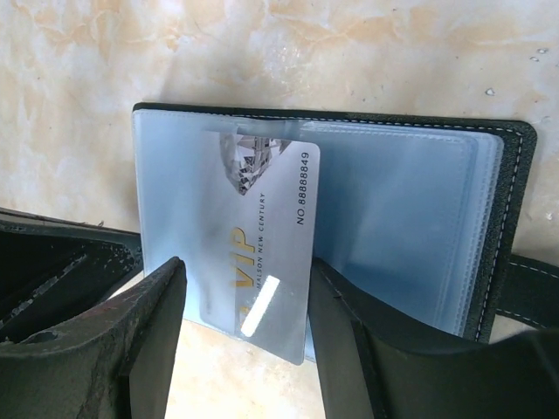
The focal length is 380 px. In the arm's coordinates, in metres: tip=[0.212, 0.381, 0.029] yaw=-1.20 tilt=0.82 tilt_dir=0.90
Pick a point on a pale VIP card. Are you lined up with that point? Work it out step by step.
Pale VIP card: at (256, 205)
Spot straight below the gripper: (250, 262)
Gap right in the image ≈ 0.004 m
Gap up in the image ≈ 0.023 m
Image right, in the arm's axes = (cos(yaw), sin(yaw)) = (cos(-1.20), sin(-1.20)) = (0.362, -0.932)
Image up, in the arm's axes = (-sin(yaw), cos(yaw)) = (0.932, 0.362)
Move = gap right · image right + gap up · image up = 0.004 · (0.362, -0.932) + 0.023 · (0.932, 0.362) = (0.023, 0.005) m
New position = tip + move = (0.212, 0.381) + (0.023, 0.005) = (0.235, 0.386) m
Length of the move = √(0.023² + 0.005²) = 0.024 m
Lined up (within 0.02 m)? 0.024 ≥ 0.02, so no
